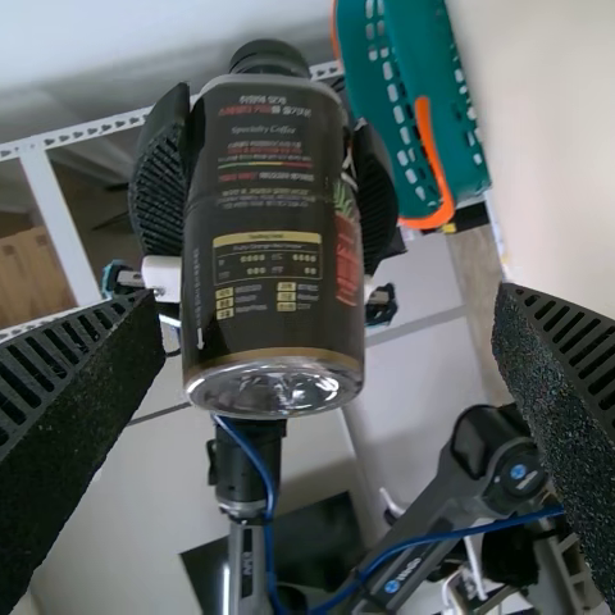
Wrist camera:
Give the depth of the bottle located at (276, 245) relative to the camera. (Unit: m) 0.159 meters
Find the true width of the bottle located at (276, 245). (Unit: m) 0.060 meters
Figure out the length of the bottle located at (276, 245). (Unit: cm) 12.7 centimeters
